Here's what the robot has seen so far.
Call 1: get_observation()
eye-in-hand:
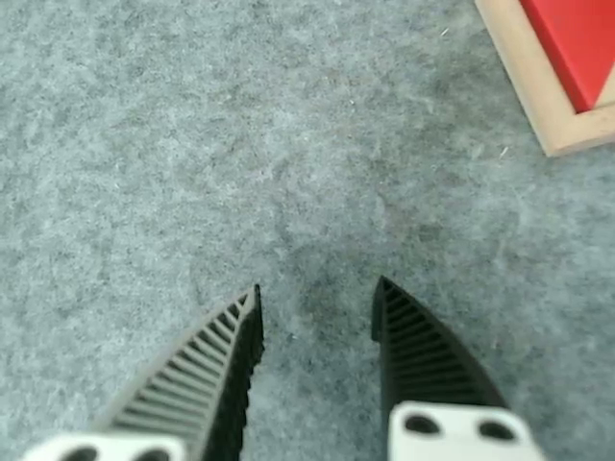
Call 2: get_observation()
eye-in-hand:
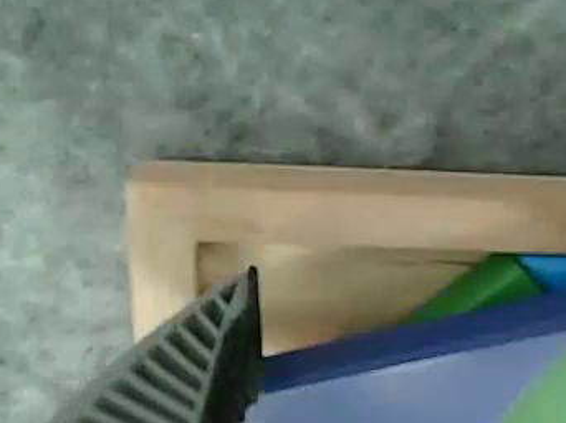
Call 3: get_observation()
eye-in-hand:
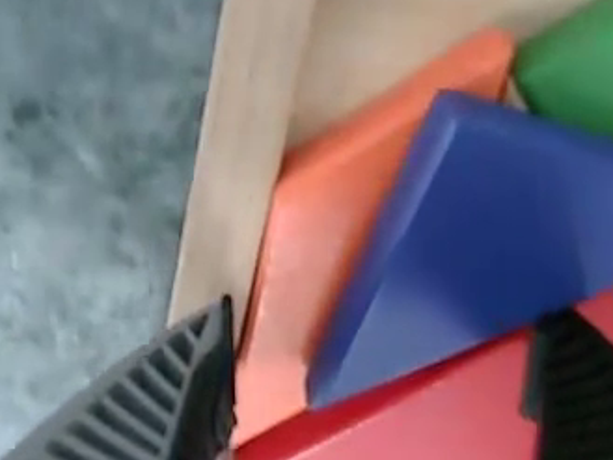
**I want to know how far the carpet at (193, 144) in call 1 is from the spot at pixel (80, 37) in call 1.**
~0.071 m

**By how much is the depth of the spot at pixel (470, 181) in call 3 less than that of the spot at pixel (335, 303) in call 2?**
0.025 m

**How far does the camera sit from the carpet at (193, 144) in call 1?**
~0.154 m

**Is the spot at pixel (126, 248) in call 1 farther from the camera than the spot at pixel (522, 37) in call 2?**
Yes

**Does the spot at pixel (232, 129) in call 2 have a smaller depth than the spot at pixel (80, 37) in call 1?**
Yes

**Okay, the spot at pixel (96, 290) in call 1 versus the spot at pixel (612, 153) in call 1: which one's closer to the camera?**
The spot at pixel (612, 153) in call 1

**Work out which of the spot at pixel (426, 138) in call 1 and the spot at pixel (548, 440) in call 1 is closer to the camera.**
The spot at pixel (548, 440) in call 1

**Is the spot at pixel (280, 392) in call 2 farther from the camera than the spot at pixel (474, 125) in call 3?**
Yes

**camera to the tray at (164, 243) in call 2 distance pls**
~0.120 m

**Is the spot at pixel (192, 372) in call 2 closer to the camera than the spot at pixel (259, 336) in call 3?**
Yes

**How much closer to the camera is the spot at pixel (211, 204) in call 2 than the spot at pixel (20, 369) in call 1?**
0.030 m

